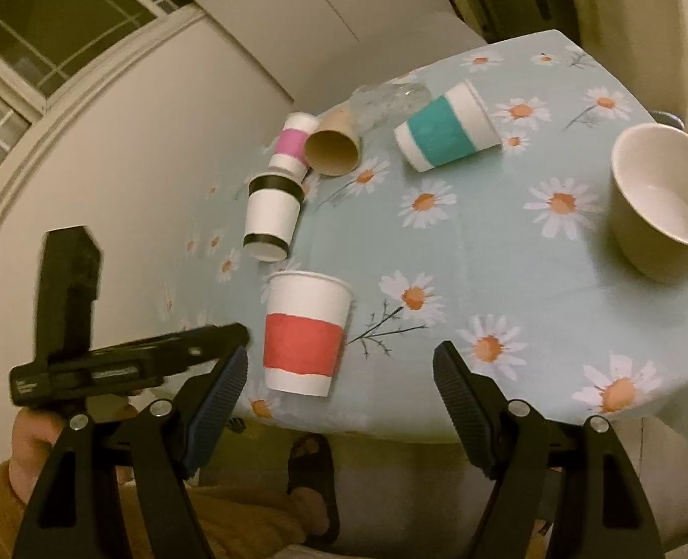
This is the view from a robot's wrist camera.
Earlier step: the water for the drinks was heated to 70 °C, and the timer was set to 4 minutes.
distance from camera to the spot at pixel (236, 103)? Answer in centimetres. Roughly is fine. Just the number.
118
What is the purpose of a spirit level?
A spirit level is used to check whether a surface is perfectly horizontal or vertical.
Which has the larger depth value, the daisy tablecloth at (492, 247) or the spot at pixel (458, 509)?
spot at pixel (458, 509)
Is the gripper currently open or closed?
It is open.
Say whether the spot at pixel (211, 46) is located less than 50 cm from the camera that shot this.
no
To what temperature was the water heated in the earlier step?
The water was heated to 70 °C.
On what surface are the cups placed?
The cups are on a table covered with a floral cloth.
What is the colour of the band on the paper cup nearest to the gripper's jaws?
Red
